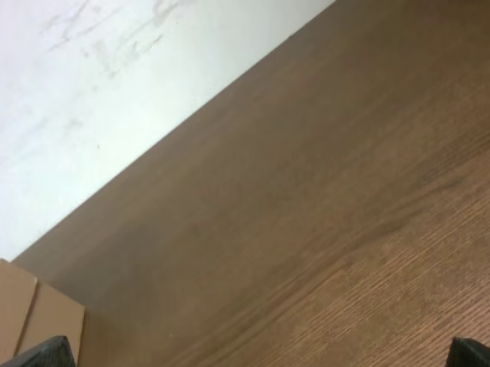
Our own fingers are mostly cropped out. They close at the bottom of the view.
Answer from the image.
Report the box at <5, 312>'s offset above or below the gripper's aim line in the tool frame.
Down 5.6 inches
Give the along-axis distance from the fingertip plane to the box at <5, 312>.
Approx. 7.5 inches
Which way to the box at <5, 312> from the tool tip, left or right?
Left
